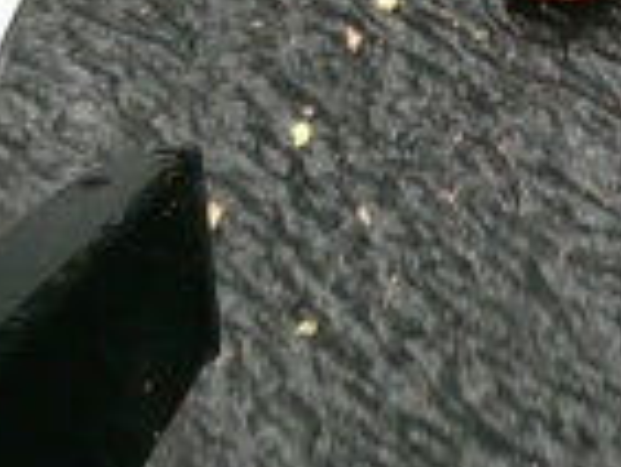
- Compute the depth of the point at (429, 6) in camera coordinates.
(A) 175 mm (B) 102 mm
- A
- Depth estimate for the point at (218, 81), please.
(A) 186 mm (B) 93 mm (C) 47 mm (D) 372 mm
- A
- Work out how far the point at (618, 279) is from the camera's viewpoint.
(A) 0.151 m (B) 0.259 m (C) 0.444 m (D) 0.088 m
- A
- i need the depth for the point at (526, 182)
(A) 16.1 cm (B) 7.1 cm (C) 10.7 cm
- A
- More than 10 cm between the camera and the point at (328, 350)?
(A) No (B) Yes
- B
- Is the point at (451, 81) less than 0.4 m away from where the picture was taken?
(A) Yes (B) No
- A
